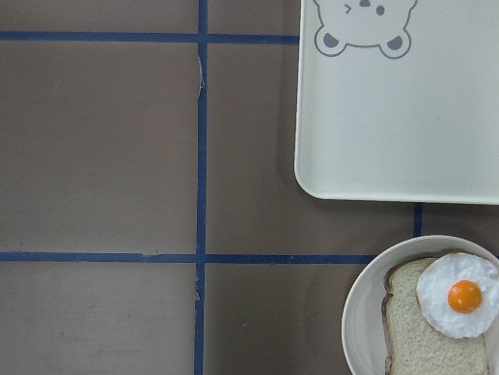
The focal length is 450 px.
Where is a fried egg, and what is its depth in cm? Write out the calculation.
Position in the image: (460, 287)
Opposite edges: (436, 329), (484, 258)
Apparent size = sqrt((484 - 436)^2 + (329 - 258)^2) = 86 px
Real size ≈ 9.1 cm
Depth = focal length * real size / apparent size = 450 * 9.1 / 86 = 47.6 cm
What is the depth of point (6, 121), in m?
0.48
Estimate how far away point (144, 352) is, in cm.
49.9
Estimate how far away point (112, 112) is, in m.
0.48
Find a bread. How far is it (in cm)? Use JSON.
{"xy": [422, 355], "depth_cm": 48.1}
